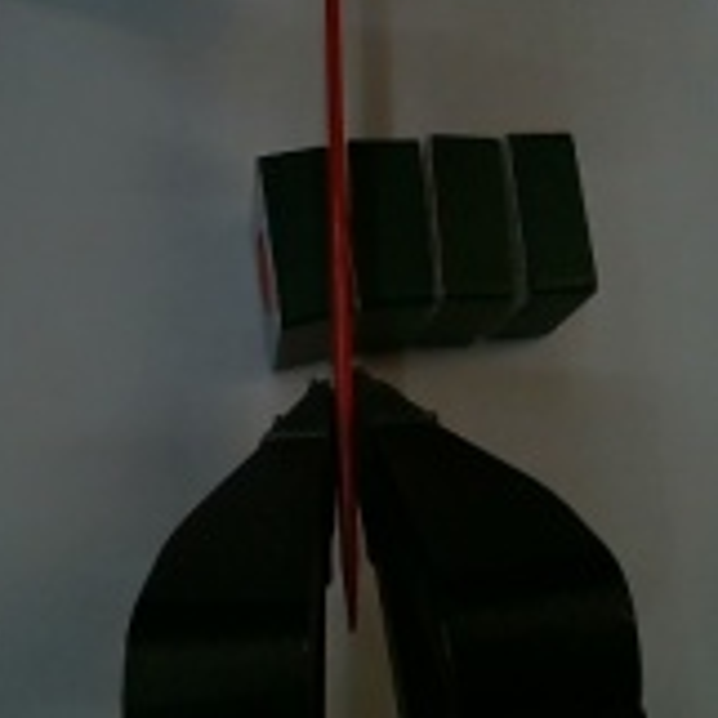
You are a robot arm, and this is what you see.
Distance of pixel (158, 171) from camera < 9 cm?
no
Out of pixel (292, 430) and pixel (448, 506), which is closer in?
pixel (448, 506)
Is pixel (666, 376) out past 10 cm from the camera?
yes
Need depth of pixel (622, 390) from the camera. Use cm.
21.8 cm
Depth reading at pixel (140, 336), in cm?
19.6 cm
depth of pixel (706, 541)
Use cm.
21.3 cm
